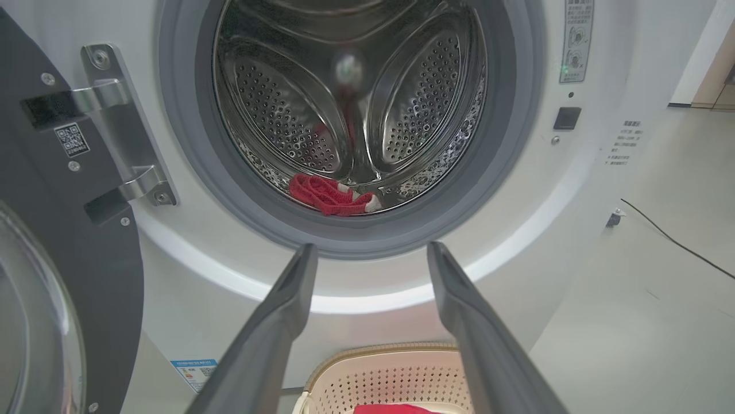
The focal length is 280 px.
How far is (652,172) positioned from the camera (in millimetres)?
1284

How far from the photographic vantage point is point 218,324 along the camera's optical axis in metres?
0.332

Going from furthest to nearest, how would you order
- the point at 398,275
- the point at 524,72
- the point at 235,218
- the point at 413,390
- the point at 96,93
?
the point at 413,390 > the point at 398,275 > the point at 235,218 > the point at 524,72 > the point at 96,93

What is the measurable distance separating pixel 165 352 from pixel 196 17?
1.265 ft

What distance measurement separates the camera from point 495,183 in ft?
0.918

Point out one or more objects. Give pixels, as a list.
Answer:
- perforated steel drum [275, 108]

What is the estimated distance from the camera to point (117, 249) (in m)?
0.203

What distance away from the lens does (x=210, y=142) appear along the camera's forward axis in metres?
0.235

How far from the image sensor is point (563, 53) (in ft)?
0.717

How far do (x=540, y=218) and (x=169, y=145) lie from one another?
36.8cm

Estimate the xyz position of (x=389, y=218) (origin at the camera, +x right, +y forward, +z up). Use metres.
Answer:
(0.025, 0.341, 0.006)

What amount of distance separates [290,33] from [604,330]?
2.777 ft

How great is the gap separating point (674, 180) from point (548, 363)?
1.359 meters

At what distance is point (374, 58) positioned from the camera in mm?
476

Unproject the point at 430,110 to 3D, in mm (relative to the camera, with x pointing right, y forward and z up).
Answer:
(117, 524, 213)

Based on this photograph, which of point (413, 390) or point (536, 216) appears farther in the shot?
point (413, 390)

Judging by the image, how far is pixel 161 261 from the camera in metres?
0.274
